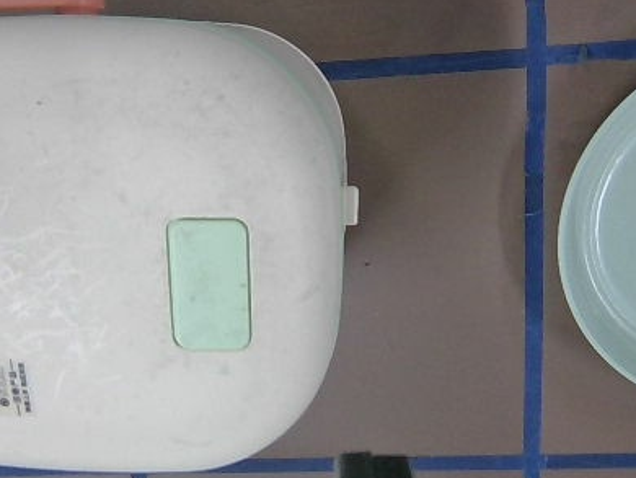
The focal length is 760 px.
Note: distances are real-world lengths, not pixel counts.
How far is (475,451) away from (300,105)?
0.292 meters

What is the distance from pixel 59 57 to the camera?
23.4 cm

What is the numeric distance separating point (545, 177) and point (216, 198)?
0.234 metres

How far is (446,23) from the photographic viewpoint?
0.392 meters

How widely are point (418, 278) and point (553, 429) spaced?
124 mm

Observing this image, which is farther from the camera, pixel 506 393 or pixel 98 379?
pixel 506 393

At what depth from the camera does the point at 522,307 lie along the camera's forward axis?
432 mm

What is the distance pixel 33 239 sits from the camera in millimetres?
242

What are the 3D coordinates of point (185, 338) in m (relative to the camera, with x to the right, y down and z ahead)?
(-0.044, 0.033, 0.249)

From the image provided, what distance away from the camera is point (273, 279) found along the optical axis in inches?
9.64

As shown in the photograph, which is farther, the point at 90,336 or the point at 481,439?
the point at 481,439

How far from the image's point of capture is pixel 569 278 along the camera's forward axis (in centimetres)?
40.2

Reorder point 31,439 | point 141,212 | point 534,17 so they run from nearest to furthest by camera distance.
1. point 141,212
2. point 31,439
3. point 534,17

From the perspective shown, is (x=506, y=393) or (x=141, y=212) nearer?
(x=141, y=212)

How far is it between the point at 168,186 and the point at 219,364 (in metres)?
0.061

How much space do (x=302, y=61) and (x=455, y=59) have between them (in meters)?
0.093

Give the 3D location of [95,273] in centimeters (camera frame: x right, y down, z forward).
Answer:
(-7.2, 1.1, 24.4)

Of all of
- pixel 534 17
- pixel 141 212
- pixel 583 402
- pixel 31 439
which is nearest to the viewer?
pixel 141 212

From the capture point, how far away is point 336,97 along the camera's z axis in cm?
40.9

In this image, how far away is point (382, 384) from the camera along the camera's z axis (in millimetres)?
453

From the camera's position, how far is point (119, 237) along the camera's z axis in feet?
0.790

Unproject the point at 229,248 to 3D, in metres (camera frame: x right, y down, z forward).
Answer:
(-0.028, 0.003, 0.240)

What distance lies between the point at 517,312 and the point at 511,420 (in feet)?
0.224
